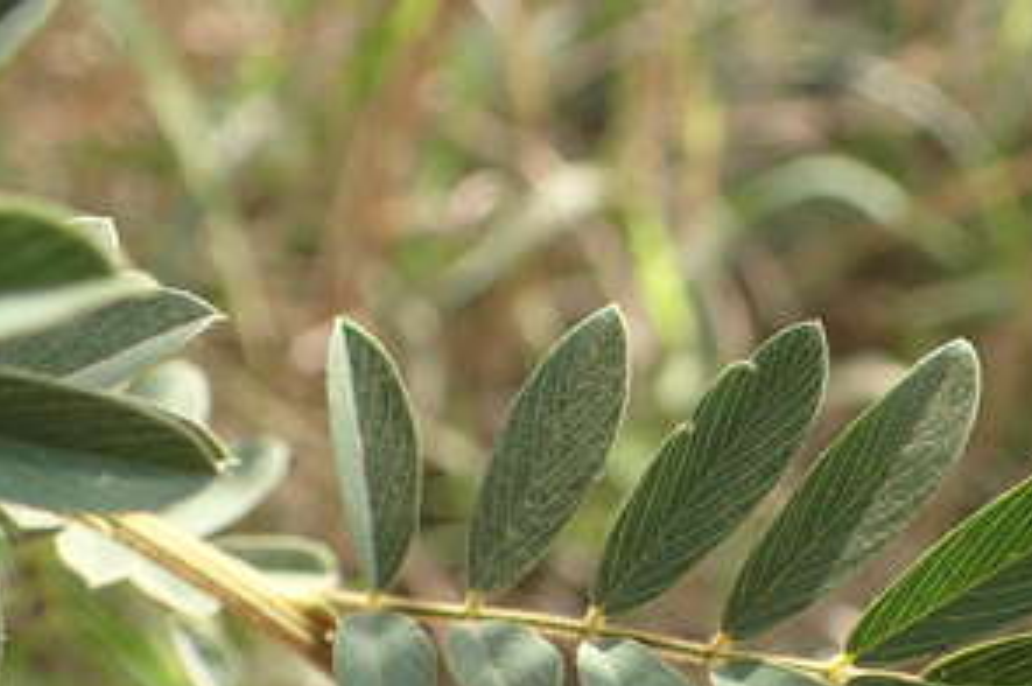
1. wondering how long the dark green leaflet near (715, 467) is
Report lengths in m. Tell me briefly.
close to 0.019 m
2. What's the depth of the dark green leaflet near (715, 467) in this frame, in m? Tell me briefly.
0.169 m from the camera.
